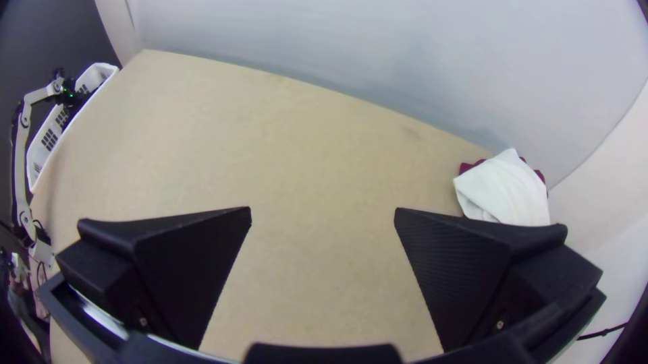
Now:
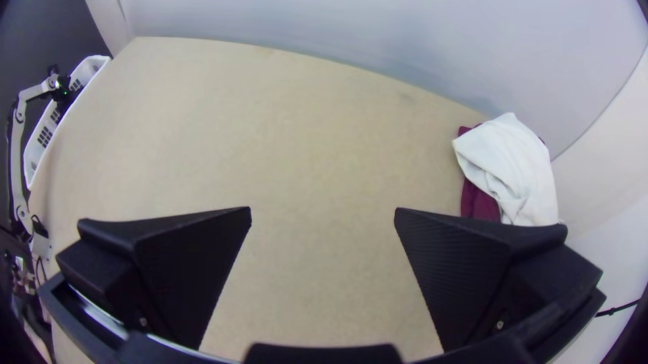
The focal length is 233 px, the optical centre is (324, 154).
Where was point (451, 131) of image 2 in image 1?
[453, 168]
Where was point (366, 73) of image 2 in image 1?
[372, 106]
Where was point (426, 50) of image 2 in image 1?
[432, 82]
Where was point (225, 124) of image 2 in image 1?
[232, 152]
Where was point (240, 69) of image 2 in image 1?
[248, 95]
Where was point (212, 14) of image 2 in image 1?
[222, 32]
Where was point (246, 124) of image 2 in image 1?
[252, 154]
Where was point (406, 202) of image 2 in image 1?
hidden
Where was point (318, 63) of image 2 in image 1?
[325, 94]
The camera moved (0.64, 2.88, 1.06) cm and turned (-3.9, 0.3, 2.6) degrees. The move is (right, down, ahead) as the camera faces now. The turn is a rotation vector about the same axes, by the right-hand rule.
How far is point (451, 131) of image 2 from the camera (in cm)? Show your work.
In image 1: (453, 168)
Lens distortion: too large to triangulate
Depth ~ 36.9 cm
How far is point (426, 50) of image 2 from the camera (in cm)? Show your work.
In image 1: (432, 82)
Lens distortion: too large to triangulate
Depth ~ 46.0 cm
